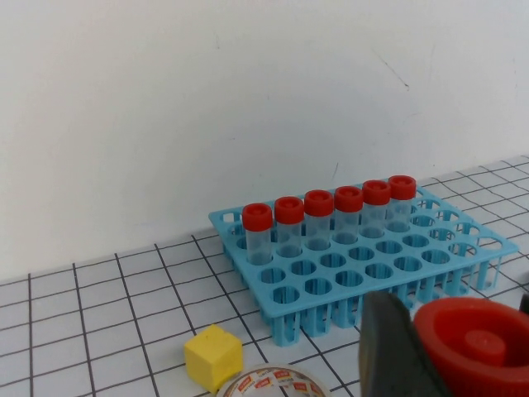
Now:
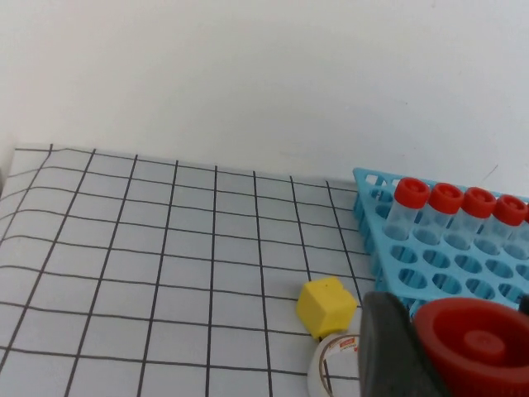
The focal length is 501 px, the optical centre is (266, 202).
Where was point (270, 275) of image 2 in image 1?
[154, 350]
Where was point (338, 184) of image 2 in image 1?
[204, 234]
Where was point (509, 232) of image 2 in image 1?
[357, 218]
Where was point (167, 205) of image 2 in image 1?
[27, 324]
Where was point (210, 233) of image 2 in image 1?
[80, 334]
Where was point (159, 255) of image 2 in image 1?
[27, 379]
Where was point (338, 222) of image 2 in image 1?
[212, 269]
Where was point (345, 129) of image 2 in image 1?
[187, 181]
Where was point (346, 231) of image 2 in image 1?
[222, 274]
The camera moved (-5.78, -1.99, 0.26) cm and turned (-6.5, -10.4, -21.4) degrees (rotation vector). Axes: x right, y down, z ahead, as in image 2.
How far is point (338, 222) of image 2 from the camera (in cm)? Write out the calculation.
Same point in image 1: (212, 269)
Lens distortion: small
With the camera's turn undone = (212, 269) rotated by (6.5, 10.4, 21.4) degrees = (291, 205)
Shift in x = 291 - 338 = -47 px
Pixels from centre = 291 - 266 = 25 px
Depth = (focal length × move right - pixels from centre × move ahead) / shift = (501 × (-5.78) - 25 × 0.26) / (-47) = (-2895.78 - 6.5) / (-47) = -2902.28 / (-47) = 61.8 cm
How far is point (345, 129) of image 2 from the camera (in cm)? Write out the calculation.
Same point in image 1: (187, 181)
Lens distortion: small
With the camera's turn undone = (187, 181) rotated by (6.5, 10.4, 21.4) degrees = (300, 114)
Shift in x = 300 - 345 = -45 px
Pixels from centre = 300 - 266 = 34 px
Depth = (focal length × move right - pixels from centre × move ahead) / shift = (501 × (-5.78) - 34 × 0.26) / (-45) = (-2895.78 - 8.84) / (-45) = -2904.62 / (-45) = 64.5 cm
